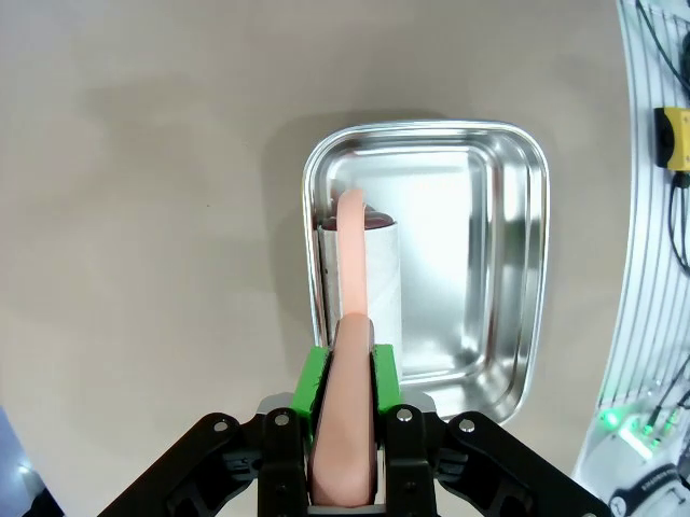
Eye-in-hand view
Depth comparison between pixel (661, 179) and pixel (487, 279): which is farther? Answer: Checking pixel (661, 179) against pixel (487, 279), the farther from the camera turns out to be pixel (661, 179).
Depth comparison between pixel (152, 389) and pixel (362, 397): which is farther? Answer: Checking pixel (152, 389) against pixel (362, 397), the farther from the camera turns out to be pixel (152, 389).
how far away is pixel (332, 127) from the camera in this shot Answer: Looking through the camera, pixel (332, 127) is about 22.5 cm away.
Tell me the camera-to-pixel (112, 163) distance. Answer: The camera sees pixel (112, 163) at a depth of 22.2 cm.
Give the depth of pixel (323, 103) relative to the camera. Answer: Pixel (323, 103) has a depth from the camera of 22.1 cm.
